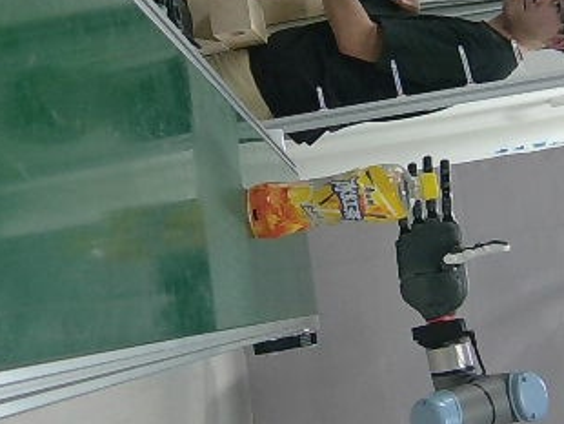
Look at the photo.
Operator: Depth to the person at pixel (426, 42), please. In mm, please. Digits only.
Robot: 1864
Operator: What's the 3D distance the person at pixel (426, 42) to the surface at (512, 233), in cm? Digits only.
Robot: 47.3
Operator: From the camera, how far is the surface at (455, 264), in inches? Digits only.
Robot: 54.4
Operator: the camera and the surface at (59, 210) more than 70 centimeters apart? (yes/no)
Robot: No
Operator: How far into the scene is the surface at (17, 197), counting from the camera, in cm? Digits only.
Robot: 37.3
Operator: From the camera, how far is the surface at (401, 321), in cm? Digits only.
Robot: 172.3
